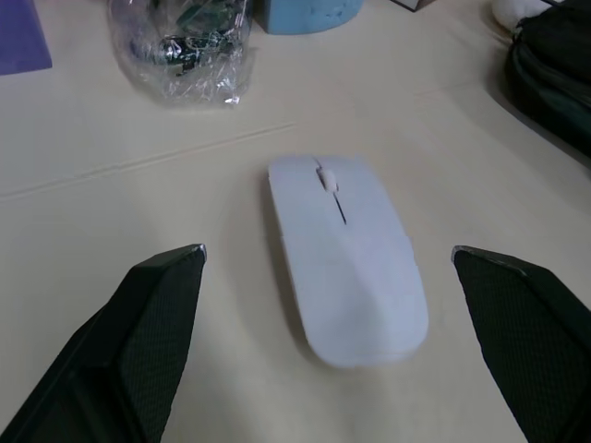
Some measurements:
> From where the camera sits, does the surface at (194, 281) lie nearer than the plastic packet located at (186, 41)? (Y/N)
Y
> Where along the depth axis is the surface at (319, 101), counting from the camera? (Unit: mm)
257 millimetres
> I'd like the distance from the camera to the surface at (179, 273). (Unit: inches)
3.2 inches
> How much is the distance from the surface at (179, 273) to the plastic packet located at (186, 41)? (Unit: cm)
21.5 centimetres
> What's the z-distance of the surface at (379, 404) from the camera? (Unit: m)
0.138 metres
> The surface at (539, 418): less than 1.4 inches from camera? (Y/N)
N
